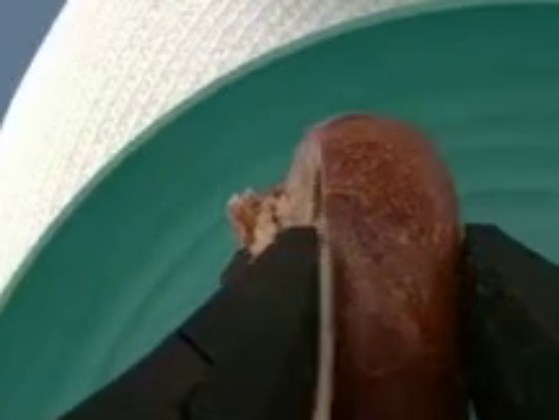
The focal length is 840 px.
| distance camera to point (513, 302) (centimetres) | 8.4 |
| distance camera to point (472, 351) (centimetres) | 9.9 |
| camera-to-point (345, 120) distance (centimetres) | 10.6 |
